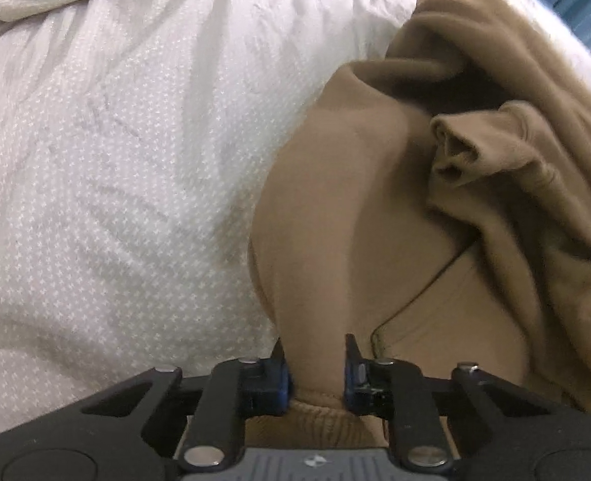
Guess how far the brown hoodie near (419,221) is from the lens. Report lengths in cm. Around 21.3cm.
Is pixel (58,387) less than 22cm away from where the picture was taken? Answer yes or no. yes
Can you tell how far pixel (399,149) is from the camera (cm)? Estimated at 22.1cm.
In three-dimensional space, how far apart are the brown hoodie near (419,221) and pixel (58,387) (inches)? Best guess: 8.4in.
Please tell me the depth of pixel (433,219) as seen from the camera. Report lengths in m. Close to 0.218m.
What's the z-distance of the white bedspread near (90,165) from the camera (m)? 0.194m or so.
